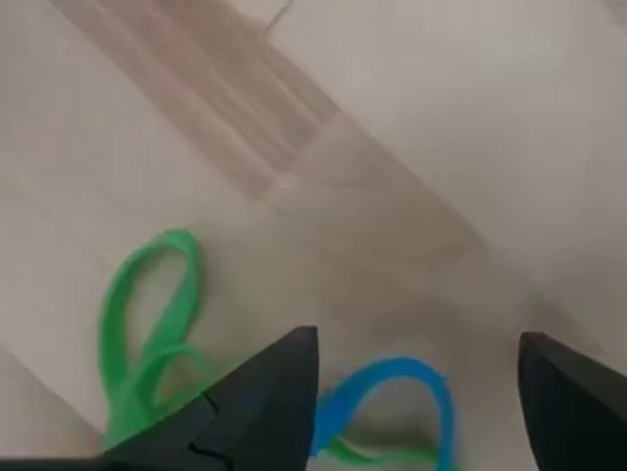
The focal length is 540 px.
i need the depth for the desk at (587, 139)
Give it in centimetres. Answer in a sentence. The distance from the camera to the desk at (587, 139) is 10.1 centimetres.
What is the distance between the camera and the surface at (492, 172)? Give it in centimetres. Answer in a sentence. The z-distance from the camera to the surface at (492, 172) is 10.6 centimetres.
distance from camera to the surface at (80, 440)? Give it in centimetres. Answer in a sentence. From where the picture was taken, the surface at (80, 440) is about 13.4 centimetres away.
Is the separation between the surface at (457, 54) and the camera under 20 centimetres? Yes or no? Yes
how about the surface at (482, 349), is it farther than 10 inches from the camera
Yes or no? No
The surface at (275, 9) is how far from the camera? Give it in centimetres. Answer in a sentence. Relative to the camera, the surface at (275, 9) sits at a depth of 11.2 centimetres.
